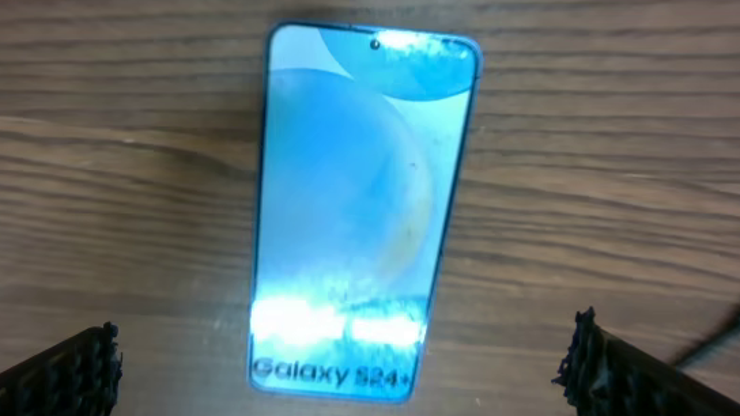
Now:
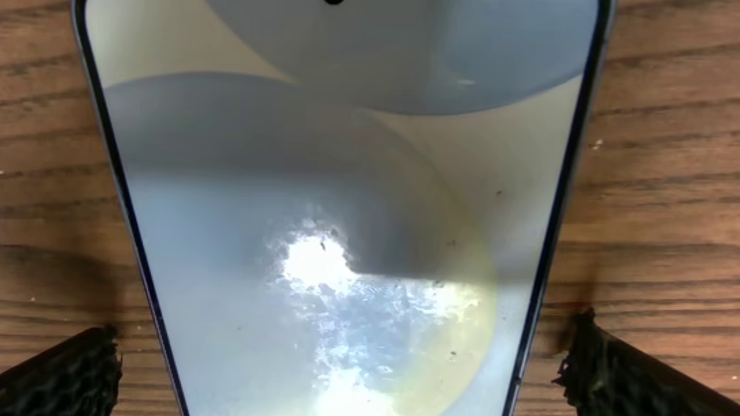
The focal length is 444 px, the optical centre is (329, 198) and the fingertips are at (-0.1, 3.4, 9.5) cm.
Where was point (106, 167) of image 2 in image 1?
[250, 114]
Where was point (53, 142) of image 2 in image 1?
[227, 97]
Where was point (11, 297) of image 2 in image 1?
[171, 182]
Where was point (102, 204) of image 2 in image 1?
[241, 133]
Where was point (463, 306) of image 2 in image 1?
[416, 201]
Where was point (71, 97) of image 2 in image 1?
[244, 77]
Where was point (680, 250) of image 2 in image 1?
[523, 192]
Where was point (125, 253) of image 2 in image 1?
[244, 162]
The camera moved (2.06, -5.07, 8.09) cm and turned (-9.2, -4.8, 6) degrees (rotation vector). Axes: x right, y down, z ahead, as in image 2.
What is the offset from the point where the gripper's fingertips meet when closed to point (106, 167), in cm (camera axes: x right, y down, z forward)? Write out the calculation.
Match in image 1: (250, 114)
Lens distortion: small
Corrected for the turn = (250, 114) rotated by (9.2, 4.8, -6) degrees = (273, 46)
Shift in x = 273 - 106 = 167 px
Pixels from centre = 273 - 329 = -56 px
Depth = (focal length × move right - pixels from centre × move ahead) / shift = (444 × 2.06 - (-56) × 8.09) / 167 = (914.64 - (-453.04)) / 167 = 1367.68 / 167 = 8.2 cm
Right of the camera = (x - centre x) × depth / focal length = (106 - 329) × 8.2 / 444 = -4.1 cm
Down from the camera = (y - centre y) × depth / focal length = (167 - 198) × 8.2 / 444 = -0.6 cm
From the fingertips = (right, down, depth) - fingertips = (-4.1, -0.6, 8.2) - (-0.1, 3.4, 9.5) = (-4.0, -4.0, -1.3) cm
Between the fingers? no
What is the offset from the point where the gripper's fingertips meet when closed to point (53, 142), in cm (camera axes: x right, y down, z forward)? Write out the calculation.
Match in image 1: (227, 97)
Lens distortion: small
Corrected for the turn = (227, 97) rotated by (9.2, 4.8, -6) degrees = (247, 31)
Shift in x = 247 - 53 = 194 px
Pixels from centre = 247 - 329 = -82 px
Depth = (focal length × move right - pixels from centre × move ahead) / shift = (444 × 2.06 - (-82) × 8.09) / 194 = (914.64 - (-663.38)) / 194 = 1578.02 / 194 = 8.1 cm
Right of the camera = (x - centre x) × depth / focal length = (53 - 329) × 8.1 / 444 = -5.0 cm
Down from the camera = (y - centre y) × depth / focal length = (142 - 198) × 8.1 / 444 = -1.0 cm
From the fingertips = (right, down, depth) - fingertips = (-5.0, -1.0, 8.1) - (-0.1, 3.4, 9.5) = (-4.9, -4.4, -1.4) cm
Between the fingers? no
